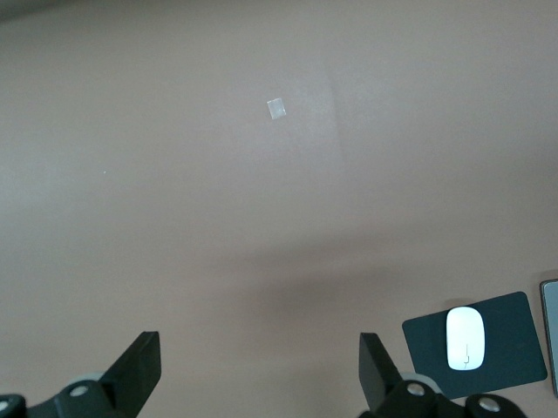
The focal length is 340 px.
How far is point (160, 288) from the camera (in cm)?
61.2
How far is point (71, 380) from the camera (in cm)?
65.9
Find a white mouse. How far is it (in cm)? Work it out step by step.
Location: (466, 338)
Edge pixels: (466, 306), (466, 370)
Apparent span = 370 − 306 = 64 px
Real span ≈ 10.7 cm
Distance from the camera = focal length × real span / apparent span = 340 × 10.7 / 64 = 56.8 cm
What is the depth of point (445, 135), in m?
0.528
